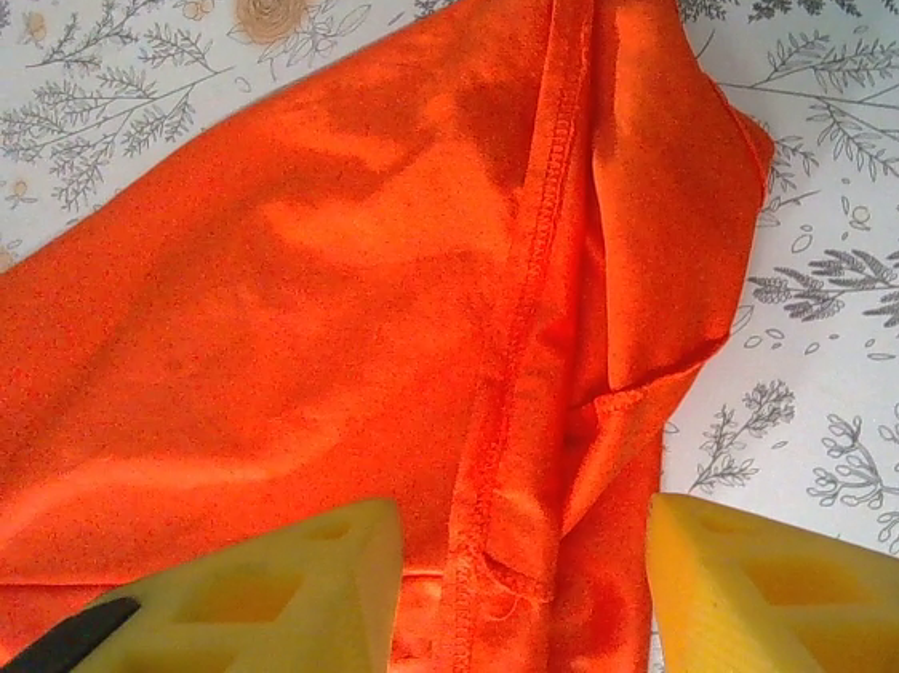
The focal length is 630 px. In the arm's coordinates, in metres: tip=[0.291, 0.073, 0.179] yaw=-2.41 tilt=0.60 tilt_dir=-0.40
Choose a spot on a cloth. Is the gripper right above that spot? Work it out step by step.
Cloth: at (435, 282)
Where the gripper would land: (621, 424)
Offset right in the picture ≈ -0.078 m
Offset up in the picture ≈ 0.055 m
Picture right, in the arm's axes = (cos(yaw), sin(yaw)) = (cos(-2.41), sin(-2.41)) = (-0.744, -0.668)
Picture up, in the arm's axes = (-sin(yaw), cos(yaw)) = (0.668, -0.744)
Move = offset right × picture right + offset up × picture up = -0.078 × (-0.744, -0.668) + 0.055 × (0.668, -0.744) = (0.095, 0.011) m
New position = tip + move = (0.291, 0.073) + (0.095, 0.011) = (0.386, 0.084) m
Distance to move = √(0.095² + 0.011²) = 0.096 m
Lined up (within 0.02 m)? 0.096 ≥ 0.02, so no
